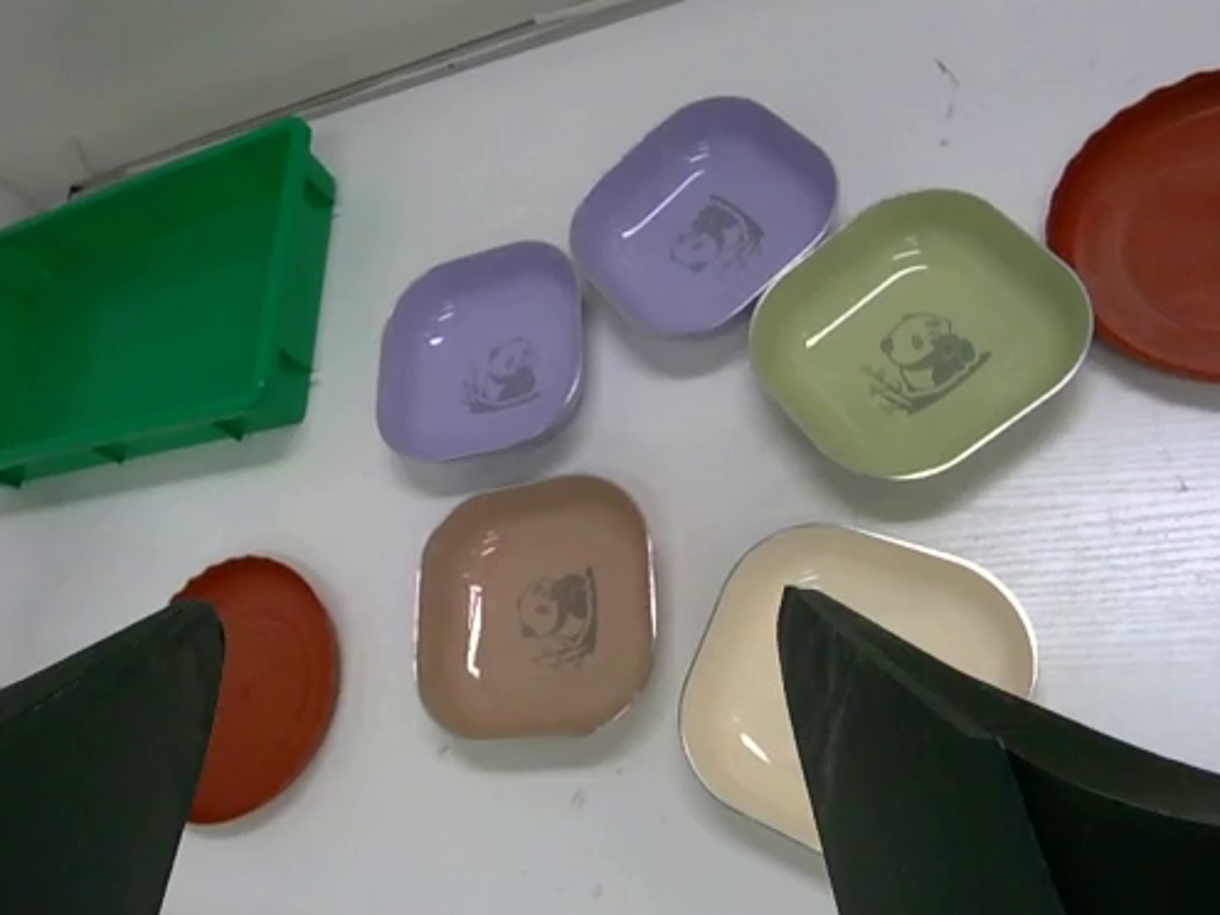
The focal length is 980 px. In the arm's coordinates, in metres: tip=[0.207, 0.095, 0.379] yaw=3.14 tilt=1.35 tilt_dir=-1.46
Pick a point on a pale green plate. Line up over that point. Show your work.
Pale green plate: pixel (930, 324)
Spot straight below the gripper: (883, 838)
Offset right in the image ≈ 0.065 m
Offset up in the image ≈ 0.250 m
Image right, in the arm's axes = (cos(yaw), sin(yaw)) = (cos(3.14), sin(3.14)) = (-1.000, 0.002)
Image up, in the arm's axes = (-sin(yaw), cos(yaw)) = (-0.002, -1.000)
Move = offset right × image right + offset up × image up = 0.065 × (-1.000, 0.002) + 0.250 × (-0.002, -1.000) = (-0.066, -0.250) m
Target = tip + move = (0.207, 0.095) + (-0.066, -0.250) = (0.141, -0.155) m
Length of the move = √((-0.066)² + (-0.250)²) = 0.259 m
Lined up before the move (within 0.02 m)? 0.259 ≥ 0.02, so no
